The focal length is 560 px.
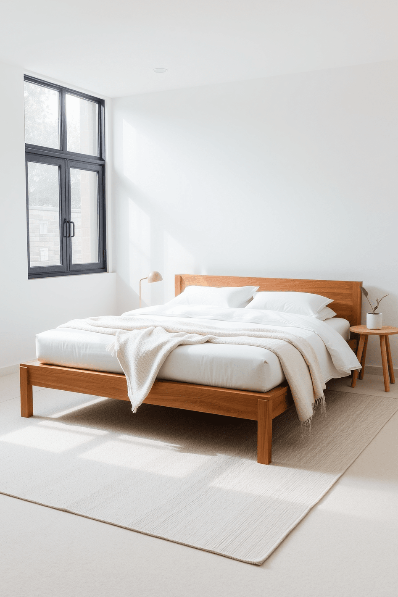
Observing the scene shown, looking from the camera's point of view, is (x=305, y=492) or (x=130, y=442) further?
(x=130, y=442)

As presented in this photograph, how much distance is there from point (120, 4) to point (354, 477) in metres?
3.07

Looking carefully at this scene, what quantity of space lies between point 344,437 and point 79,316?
322 cm

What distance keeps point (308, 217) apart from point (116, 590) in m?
3.82

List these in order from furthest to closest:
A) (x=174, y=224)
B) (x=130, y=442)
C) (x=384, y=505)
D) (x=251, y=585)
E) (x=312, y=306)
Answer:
(x=174, y=224) > (x=312, y=306) > (x=130, y=442) > (x=384, y=505) > (x=251, y=585)

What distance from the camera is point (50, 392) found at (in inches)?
170

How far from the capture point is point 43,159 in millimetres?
5233

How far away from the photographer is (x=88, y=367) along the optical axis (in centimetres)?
353

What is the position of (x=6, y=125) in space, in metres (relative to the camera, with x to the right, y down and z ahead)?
(-1.65, -1.48, 4.75)

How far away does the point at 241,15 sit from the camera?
3626 mm

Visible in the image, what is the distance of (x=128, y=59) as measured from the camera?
14.9 feet

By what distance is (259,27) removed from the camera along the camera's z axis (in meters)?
3.83

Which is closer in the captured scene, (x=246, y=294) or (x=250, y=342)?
(x=250, y=342)

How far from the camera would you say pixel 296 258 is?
5108 mm

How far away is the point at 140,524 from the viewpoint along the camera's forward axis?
2.27 metres

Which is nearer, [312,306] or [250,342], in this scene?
[250,342]

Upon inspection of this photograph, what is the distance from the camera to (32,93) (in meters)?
5.13

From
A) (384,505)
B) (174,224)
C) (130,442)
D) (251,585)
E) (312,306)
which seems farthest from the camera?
(174,224)

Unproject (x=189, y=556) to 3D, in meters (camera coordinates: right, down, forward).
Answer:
(-0.04, 0.96, 2.06)

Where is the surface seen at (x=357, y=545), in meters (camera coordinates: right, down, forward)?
(0.61, 0.94, 2.12)

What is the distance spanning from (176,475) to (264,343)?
91 cm

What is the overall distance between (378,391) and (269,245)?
169cm

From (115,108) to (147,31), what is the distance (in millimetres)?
2104
